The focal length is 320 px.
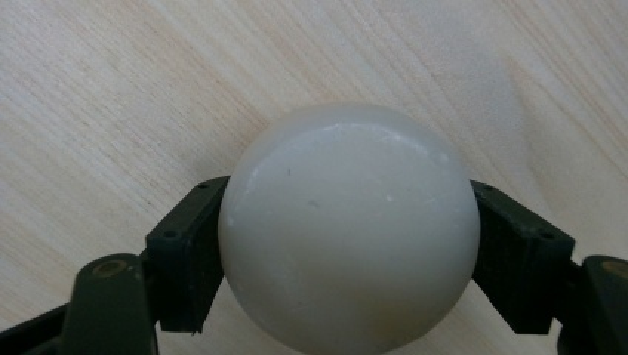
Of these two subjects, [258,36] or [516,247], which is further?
[258,36]

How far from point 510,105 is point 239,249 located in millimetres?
98

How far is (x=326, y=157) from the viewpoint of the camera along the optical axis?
0.229ft

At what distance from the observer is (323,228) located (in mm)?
71

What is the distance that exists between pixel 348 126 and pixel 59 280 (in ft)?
0.367

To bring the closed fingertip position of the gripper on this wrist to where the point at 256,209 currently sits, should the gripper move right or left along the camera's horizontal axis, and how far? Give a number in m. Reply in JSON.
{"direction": "left", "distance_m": 0.021}

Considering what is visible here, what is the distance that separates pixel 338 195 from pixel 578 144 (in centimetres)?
9.6

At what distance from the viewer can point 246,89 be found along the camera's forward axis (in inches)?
3.99

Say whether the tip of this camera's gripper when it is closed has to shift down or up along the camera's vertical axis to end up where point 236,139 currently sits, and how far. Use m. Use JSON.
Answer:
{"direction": "up", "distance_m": 0.019}

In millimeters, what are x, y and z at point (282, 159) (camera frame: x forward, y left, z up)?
(70, 7, 4)

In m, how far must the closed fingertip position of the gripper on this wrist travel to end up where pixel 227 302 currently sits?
0.055

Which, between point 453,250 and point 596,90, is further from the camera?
point 596,90

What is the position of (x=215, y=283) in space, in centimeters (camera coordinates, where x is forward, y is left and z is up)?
(7.9, 2.4, -2.6)

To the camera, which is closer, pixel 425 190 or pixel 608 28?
pixel 425 190

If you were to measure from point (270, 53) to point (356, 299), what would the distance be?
0.075m

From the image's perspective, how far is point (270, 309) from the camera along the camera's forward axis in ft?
0.253

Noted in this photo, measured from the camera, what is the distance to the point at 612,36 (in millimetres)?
104

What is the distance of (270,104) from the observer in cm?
10.3

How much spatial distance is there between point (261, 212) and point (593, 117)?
4.59 inches

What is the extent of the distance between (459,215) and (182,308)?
0.065 meters

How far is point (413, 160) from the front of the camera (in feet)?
0.235

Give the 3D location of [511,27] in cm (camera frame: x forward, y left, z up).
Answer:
(10.2, -6.3, 4.8)

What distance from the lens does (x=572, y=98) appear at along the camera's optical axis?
107mm

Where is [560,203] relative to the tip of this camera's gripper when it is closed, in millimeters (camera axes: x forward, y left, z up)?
(2, -79, -3)

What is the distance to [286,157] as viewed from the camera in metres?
0.070
